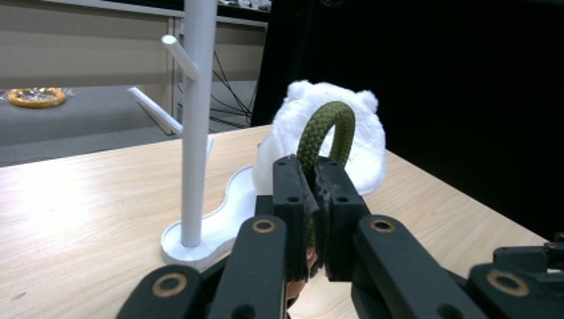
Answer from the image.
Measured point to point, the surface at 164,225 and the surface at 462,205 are 47.8 centimeters apart.
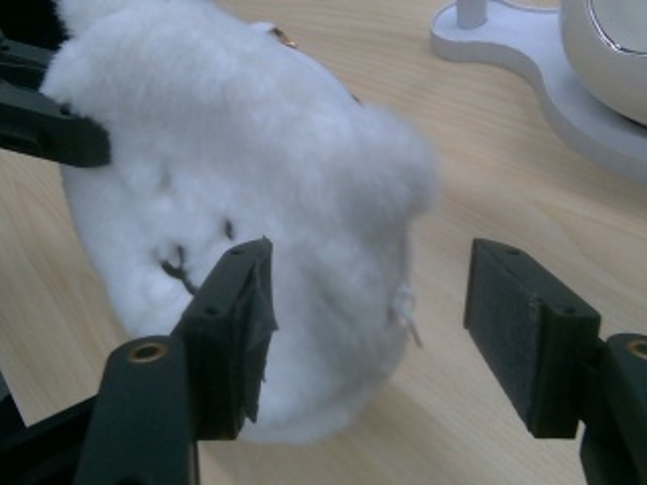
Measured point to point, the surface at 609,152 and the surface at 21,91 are 25.4 centimeters apart.
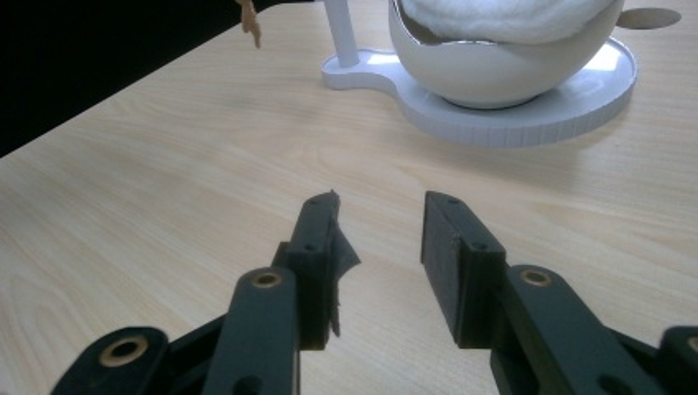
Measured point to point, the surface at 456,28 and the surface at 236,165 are 18.7 centimeters apart.
